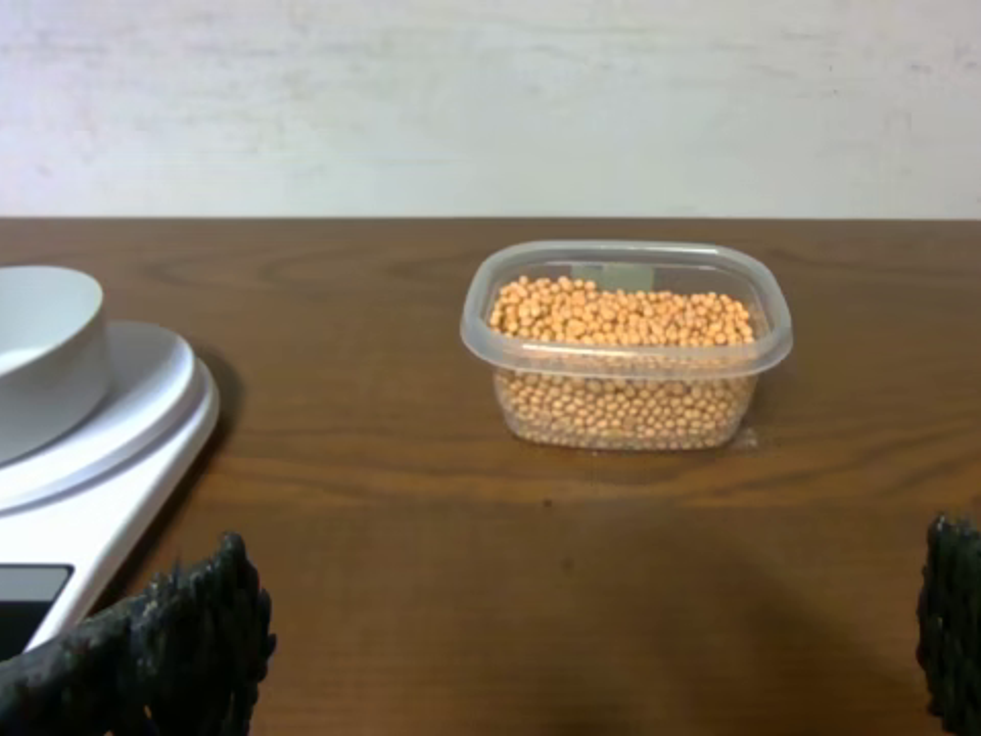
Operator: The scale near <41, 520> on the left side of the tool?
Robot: Yes.
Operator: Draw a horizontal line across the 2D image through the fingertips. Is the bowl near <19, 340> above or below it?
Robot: Above.
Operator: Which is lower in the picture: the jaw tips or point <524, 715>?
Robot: Point <524, 715>.
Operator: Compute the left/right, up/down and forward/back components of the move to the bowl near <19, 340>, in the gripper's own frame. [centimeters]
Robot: 28.6 cm left; 5.7 cm down; 23.5 cm forward.
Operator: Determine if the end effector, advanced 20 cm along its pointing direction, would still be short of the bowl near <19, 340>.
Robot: Yes.
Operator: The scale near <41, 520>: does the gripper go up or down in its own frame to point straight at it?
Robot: Down.
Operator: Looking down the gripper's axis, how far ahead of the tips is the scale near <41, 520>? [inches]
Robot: Approx. 5.9 in.
